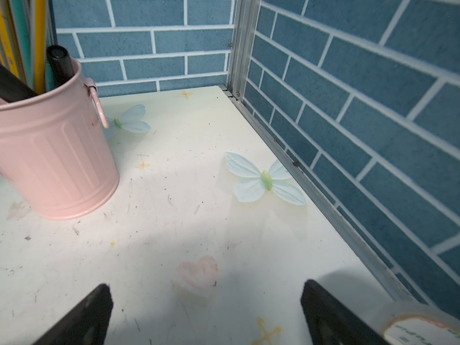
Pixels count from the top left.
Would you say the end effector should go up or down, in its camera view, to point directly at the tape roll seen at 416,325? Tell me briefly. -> Move down in the image.
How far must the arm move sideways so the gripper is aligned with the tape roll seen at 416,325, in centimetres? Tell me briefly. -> 14.4 cm right, roughly.
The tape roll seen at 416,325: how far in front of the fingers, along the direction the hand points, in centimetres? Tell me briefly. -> About 1.4 cm.
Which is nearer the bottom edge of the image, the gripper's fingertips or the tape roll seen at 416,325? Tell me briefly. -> The tape roll seen at 416,325 is closer to the bottom edge than the gripper's fingertips.
